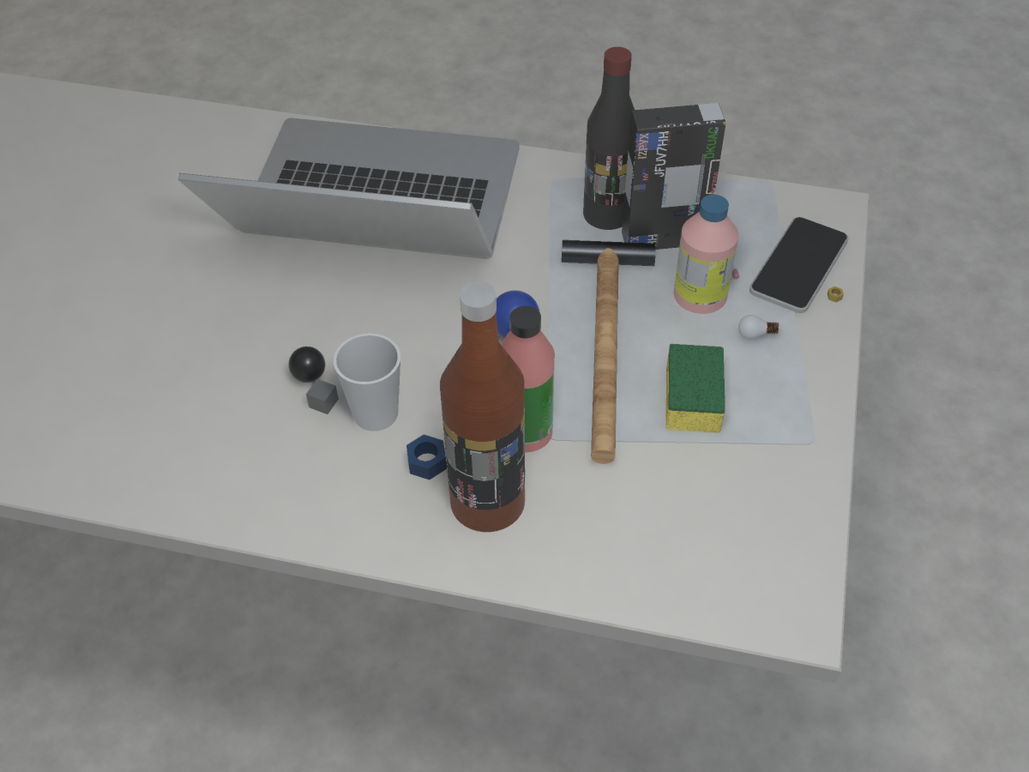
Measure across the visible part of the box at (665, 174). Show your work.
Actual span ≈ 10.5 cm
Edges: (627, 171), (716, 178)
Span in pixels = √((716 − 627)² + (178 − 171)²) = 89 px
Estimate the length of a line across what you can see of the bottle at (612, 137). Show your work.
Actual span ≈ 4.8 cm
Edges: (587, 135), (628, 139)
Span in pixels = √((628 − 587)² + (139 − 135)²) = 41 px
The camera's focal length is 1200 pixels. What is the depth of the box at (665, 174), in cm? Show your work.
Depth = focal length × actual span ÷ span in pixels = 1200 × 10.5 ÷ 89 = 141.6 cm
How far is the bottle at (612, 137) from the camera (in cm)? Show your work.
Depth = focal length × actual span ÷ span in pixels = 1200 × 4.8 ÷ 41 = 140.5 cm
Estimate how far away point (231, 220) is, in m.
1.418
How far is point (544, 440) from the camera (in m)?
1.249
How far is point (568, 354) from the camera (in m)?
1.337
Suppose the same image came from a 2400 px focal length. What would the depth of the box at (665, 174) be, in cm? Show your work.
Depth = focal length × actual span ÷ span in pixels = 2400 × 10.5 ÷ 89 = 283.1 cm
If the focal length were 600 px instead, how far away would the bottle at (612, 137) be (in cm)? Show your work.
Depth = focal length × actual span ÷ span in pixels = 600 × 4.8 ÷ 41 = 70.2 cm
